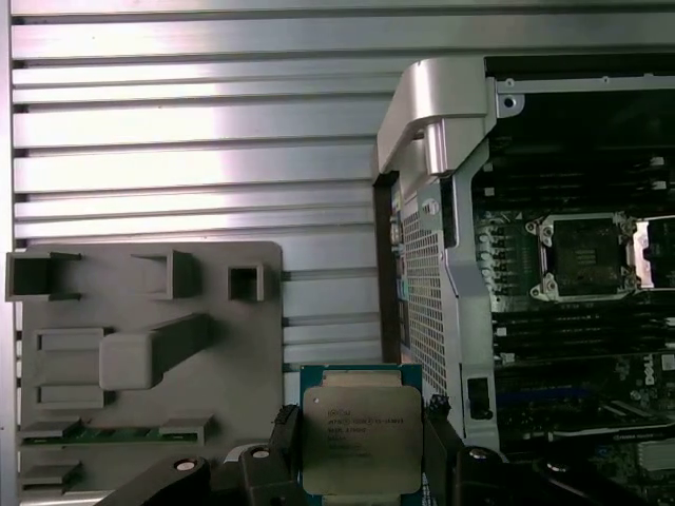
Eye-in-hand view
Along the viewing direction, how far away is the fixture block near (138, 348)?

218 millimeters

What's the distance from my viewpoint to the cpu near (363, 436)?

149 millimeters

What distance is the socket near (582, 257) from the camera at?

357 millimeters

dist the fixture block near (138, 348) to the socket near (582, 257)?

349 millimeters

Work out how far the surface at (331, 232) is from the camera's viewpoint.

369 millimeters

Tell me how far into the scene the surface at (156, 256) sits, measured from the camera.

330 millimeters

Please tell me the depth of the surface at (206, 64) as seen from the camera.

371 millimeters

